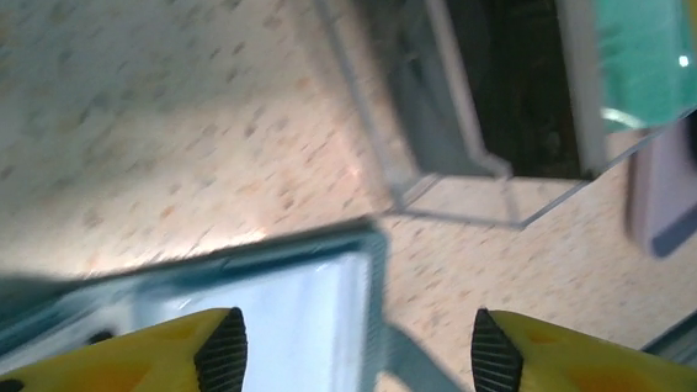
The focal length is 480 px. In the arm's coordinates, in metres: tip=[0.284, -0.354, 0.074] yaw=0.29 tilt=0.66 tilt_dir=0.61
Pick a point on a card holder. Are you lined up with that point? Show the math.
Card holder: pixel (292, 344)
Where the gripper would land if lowered vertically: (236, 227)
Error right in the image ≈ 0.012 m
Error up in the image ≈ -0.040 m
Image right, in the arm's axes = (cos(yaw), sin(yaw)) = (cos(0.29), sin(0.29)) = (0.958, 0.286)
Image up, in the arm's axes = (-sin(yaw), cos(yaw)) = (-0.286, 0.958)
Move = error right × image right + error up × image up = 0.012 × (0.958, 0.286) + (-0.040) × (-0.286, 0.958) = (0.023, -0.035) m
New position = tip + move = (0.284, -0.354) + (0.023, -0.035) = (0.307, -0.389) m
Length of the move = √(0.023² + (-0.035)²) = 0.042 m
Lined up (within 0.02 m)? 0.042 ≥ 0.02, so no
